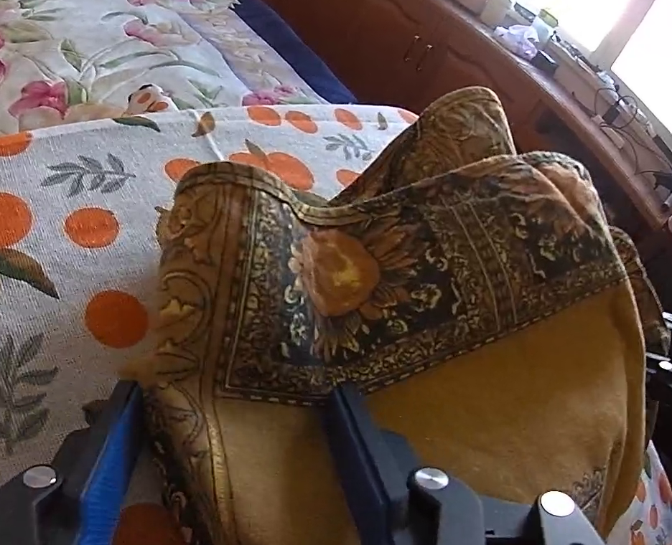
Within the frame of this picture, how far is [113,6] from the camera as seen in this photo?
763 millimetres

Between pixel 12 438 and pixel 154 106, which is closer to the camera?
pixel 12 438

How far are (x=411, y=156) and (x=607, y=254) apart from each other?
0.09m

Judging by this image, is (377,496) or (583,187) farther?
(583,187)

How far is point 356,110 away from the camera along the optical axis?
29.1cm

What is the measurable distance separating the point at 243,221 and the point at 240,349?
0.115 ft

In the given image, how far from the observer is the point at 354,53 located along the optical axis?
1452mm

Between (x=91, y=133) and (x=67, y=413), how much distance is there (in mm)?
125

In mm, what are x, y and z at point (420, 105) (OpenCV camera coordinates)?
(293, -534, 1360)

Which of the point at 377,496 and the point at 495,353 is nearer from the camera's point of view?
the point at 377,496

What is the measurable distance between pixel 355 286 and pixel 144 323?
68 mm

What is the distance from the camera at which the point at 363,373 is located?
0.438 ft

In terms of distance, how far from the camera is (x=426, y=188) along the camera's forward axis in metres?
0.15

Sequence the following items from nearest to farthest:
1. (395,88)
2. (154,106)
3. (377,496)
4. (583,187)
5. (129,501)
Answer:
(377,496)
(129,501)
(583,187)
(154,106)
(395,88)

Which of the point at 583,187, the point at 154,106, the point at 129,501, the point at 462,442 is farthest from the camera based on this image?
the point at 154,106

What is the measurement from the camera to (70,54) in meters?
0.60

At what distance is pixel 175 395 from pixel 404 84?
1.46 metres

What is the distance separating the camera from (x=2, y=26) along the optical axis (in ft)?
1.86

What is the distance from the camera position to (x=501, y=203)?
155 mm

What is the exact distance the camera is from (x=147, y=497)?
0.10 meters

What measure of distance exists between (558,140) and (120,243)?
126.2cm

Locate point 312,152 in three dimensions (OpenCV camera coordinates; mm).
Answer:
(-11, -65, 233)

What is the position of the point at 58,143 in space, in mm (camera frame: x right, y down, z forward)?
(-114, -57, 154)
